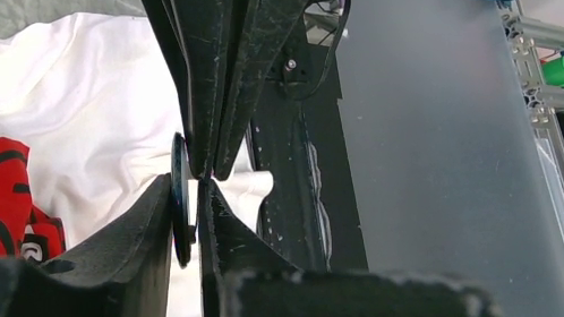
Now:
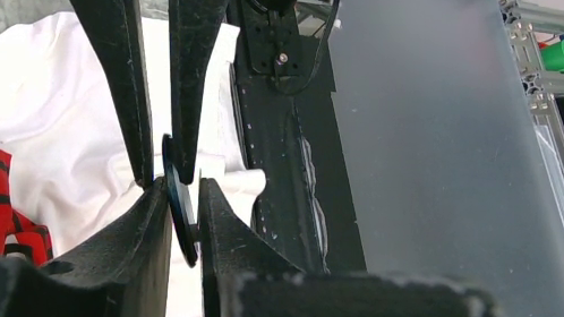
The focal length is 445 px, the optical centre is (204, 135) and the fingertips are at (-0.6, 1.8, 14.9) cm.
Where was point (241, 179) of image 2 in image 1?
[249, 180]
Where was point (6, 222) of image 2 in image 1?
[26, 210]
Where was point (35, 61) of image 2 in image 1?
[53, 59]
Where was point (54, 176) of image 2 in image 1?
[69, 170]
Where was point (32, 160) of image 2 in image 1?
[48, 154]
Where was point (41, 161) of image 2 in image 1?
[56, 155]
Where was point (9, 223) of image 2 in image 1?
[29, 212]
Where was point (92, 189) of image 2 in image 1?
[105, 185]
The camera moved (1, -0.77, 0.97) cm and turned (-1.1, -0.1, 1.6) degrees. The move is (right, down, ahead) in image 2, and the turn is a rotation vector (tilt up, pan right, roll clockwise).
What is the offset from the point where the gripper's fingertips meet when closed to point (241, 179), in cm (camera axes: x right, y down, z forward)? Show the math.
Match in image 1: (249, 180)
Lens distortion: small
With the camera's turn undone = (249, 180) rotated by (1.1, 0.1, -1.6) degrees = (251, 170)
Parallax in x = 251 - 241 = 10 px
Pixels from centre = 251 - 204 = 47 px
Depth = (focal length × move right - pixels from centre × move ahead) / parallax = (445 × 1 - 47 × 0.97) / 10 = (445 - 45.59) / 10 = 399.41 / 10 = 39.9 cm
Right of the camera = (x - centre x) × depth / focal length = (241 - 204) × 39.9 / 445 = 3.3 cm
Down from the camera = (y - centre y) × depth / focal length = (179 - 135) × 39.9 / 445 = 3.9 cm
From the fingertips = (right, down, depth) - fingertips = (3.3, 3.9, 39.9) - (-0.6, 1.8, 14.9) = (3.9, 2.1, 25.0) cm
Between the fingers? no
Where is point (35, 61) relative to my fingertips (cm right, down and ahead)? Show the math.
Match in image 1: (53, 59)
Lens distortion: small
With the camera's turn undone = (53, 59) rotated by (1.1, 0.1, -1.6) degrees = (51, 54)
Parallax in x = 51 - 35 = 16 px
Pixels from centre = 51 - 204 = -153 px
Depth = (focal length × move right - pixels from centre × move ahead) / parallax = (445 × 1 - (-153) × 0.97) / 16 = (445 - (-148.41)) / 16 = 593.41 / 16 = 37.1 cm
Right of the camera = (x - centre x) × depth / focal length = (35 - 204) × 37.1 / 445 = -14.1 cm
Down from the camera = (y - centre y) × depth / focal length = (61 - 135) × 37.1 / 445 = -6.2 cm
From the fingertips = (right, down, depth) - fingertips = (-14.1, -6.2, 37.1) - (-0.6, 1.8, 14.9) = (-13.5, -8.0, 22.2) cm
Between the fingers? no
